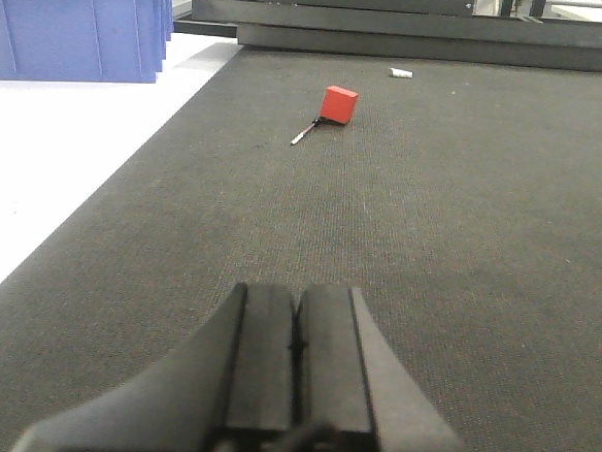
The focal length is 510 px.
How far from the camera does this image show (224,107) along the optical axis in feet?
2.243

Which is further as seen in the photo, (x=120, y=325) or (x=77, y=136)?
(x=77, y=136)

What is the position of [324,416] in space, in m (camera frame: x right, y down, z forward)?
(0.003, 0.028, 0.076)

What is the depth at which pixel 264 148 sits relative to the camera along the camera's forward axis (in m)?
0.552

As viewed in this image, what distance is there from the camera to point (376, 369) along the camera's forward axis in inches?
3.48

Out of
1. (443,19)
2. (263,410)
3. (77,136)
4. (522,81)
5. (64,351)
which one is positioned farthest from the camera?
(443,19)

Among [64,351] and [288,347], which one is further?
[64,351]

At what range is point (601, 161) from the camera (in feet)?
1.887

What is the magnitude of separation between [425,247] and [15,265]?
0.291 m

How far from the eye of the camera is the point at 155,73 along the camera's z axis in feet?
2.928

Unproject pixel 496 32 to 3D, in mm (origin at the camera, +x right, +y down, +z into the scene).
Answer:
(375, -372, 984)

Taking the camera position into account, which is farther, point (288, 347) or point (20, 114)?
point (20, 114)

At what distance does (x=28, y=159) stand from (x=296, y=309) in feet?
1.829

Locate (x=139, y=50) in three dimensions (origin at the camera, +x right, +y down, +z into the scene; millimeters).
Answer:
(-277, -303, 863)

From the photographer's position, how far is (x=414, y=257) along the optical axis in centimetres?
37.4

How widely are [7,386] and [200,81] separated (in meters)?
0.754

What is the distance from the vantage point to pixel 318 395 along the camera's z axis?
8.0cm

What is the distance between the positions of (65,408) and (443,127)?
53.5 cm

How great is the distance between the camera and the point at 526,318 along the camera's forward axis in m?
0.321

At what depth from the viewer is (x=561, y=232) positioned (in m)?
0.419

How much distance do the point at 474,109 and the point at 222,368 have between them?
2.328ft

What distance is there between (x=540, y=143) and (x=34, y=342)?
1.846ft

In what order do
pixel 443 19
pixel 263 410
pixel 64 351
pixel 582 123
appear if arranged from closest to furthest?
pixel 263 410 < pixel 64 351 < pixel 582 123 < pixel 443 19
